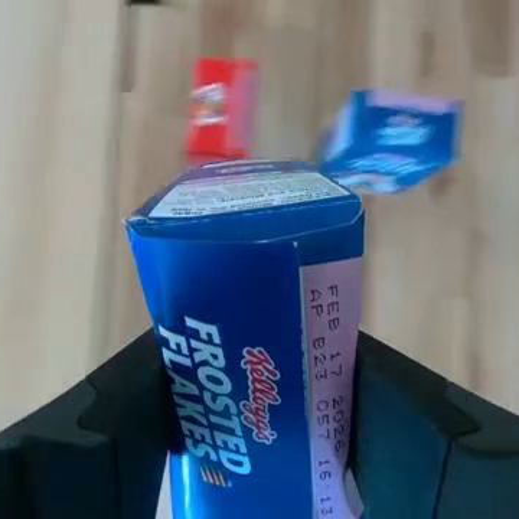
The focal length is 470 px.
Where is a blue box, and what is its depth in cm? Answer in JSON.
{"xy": [245, 235], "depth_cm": 7.0}
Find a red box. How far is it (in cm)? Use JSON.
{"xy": [222, 95], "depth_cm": 31.1}
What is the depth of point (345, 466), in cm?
8.7
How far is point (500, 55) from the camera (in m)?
0.435
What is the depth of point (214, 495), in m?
0.087
